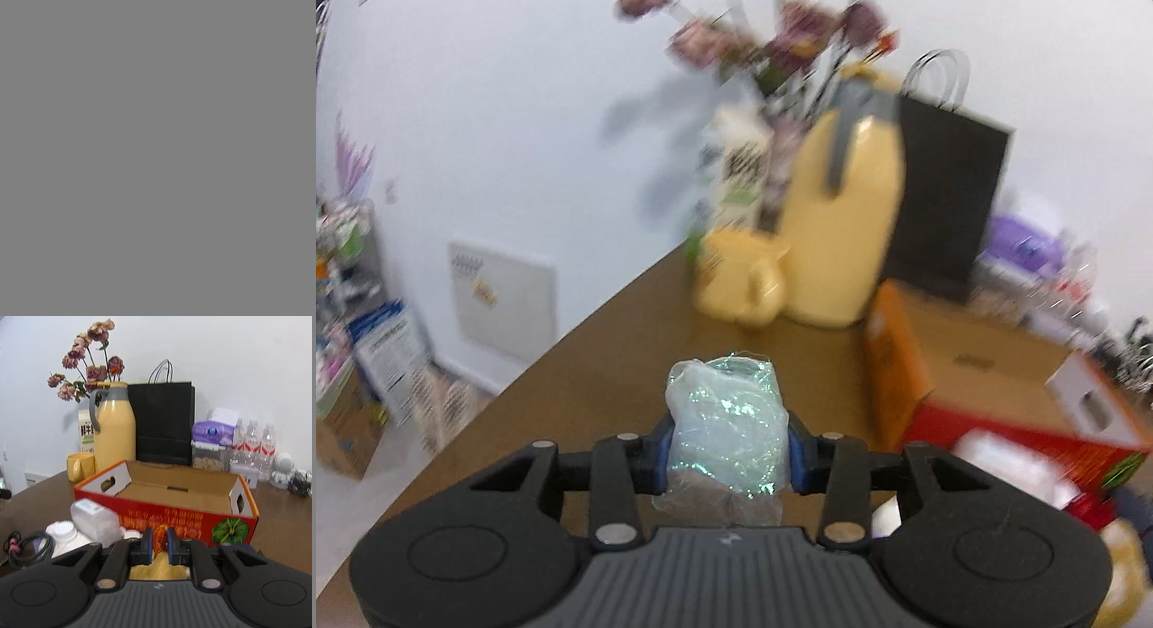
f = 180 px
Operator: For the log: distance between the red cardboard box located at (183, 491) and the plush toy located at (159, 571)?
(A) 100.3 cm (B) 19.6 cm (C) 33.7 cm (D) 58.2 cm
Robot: C
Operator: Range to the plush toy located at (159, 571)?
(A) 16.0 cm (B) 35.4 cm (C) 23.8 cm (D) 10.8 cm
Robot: A
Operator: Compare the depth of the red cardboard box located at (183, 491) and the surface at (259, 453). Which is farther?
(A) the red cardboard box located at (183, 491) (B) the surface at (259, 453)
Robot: B
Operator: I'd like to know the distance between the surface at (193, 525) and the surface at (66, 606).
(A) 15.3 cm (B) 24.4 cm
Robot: B
